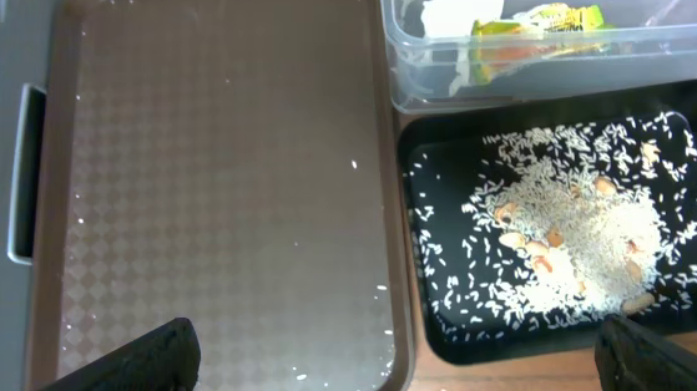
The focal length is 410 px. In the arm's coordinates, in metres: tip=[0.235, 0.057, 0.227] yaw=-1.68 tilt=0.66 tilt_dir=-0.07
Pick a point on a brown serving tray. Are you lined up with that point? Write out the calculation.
Brown serving tray: pixel (220, 217)
Going straight down, the gripper lands at: (397, 315)
Offset right in the picture ≈ -0.150 m
Offset up in the picture ≈ 0.078 m
Picture right, in the arm's axes = (cos(yaw), sin(yaw)) = (cos(-1.68), sin(-1.68)) = (-0.109, -0.994)
Picture up, in the arm's axes = (-sin(yaw), cos(yaw)) = (0.994, -0.109)
Move = offset right · picture right + offset up · picture up = -0.150 · (-0.109, -0.994) + 0.078 · (0.994, -0.109) = (0.094, 0.141) m
New position = tip + move = (0.235, 0.057) + (0.094, 0.141) = (0.329, 0.198) m
Distance to move = √(0.094² + 0.141²) = 0.169 m
Lined up (within 0.02 m)? 0.169 ≥ 0.02, so no
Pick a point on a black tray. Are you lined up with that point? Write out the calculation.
Black tray: pixel (440, 137)
Going straight down, the gripper lands at: (397, 315)
Offset right in the picture ≈ 0.036 m
Offset up in the picture ≈ 0.148 m
Picture right, in the arm's axes = (cos(yaw), sin(yaw)) = (cos(-1.68), sin(-1.68)) = (-0.109, -0.994)
Picture up, in the arm's axes = (-sin(yaw), cos(yaw)) = (0.994, -0.109)
Move = offset right · picture right + offset up · picture up = 0.036 · (-0.109, -0.994) + 0.148 · (0.994, -0.109) = (0.143, -0.052) m
New position = tip + move = (0.235, 0.057) + (0.143, -0.052) = (0.378, 0.005) m
Distance to move = √(0.143² + (-0.052)²) = 0.152 m
Lined up (within 0.02 m)? 0.152 ≥ 0.02, so no
